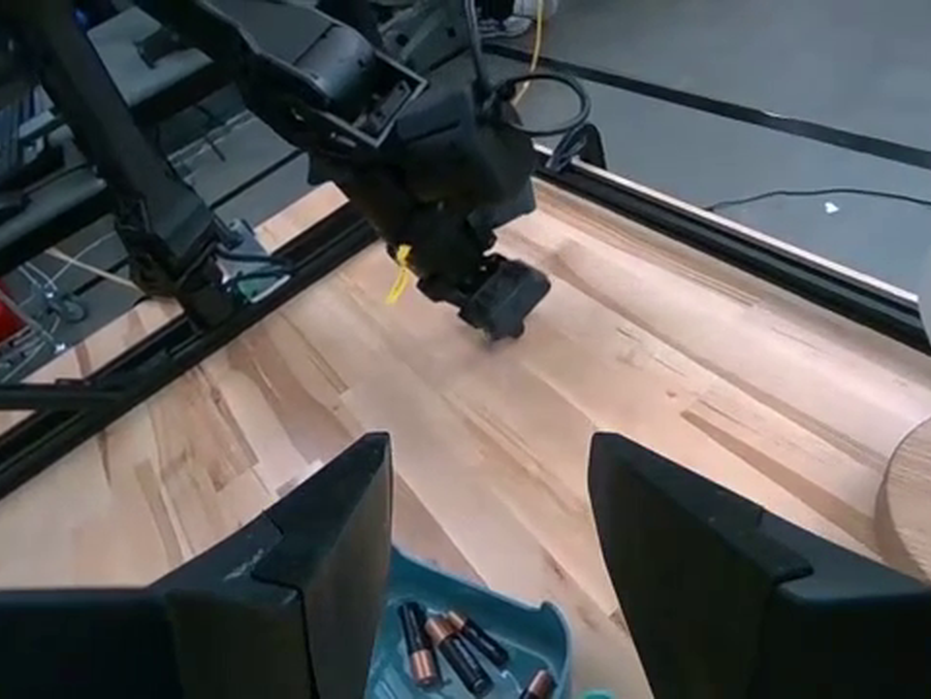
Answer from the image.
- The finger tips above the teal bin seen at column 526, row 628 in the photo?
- Yes.
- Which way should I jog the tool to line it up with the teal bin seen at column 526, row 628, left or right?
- The teal bin seen at column 526, row 628? right.
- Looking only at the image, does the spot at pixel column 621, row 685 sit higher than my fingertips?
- No.
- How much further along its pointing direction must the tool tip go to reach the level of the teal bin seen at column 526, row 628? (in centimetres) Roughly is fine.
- Close to 19cm.
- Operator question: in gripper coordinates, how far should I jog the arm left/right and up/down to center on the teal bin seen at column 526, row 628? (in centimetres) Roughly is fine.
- Shift 4cm right and 22cm down.
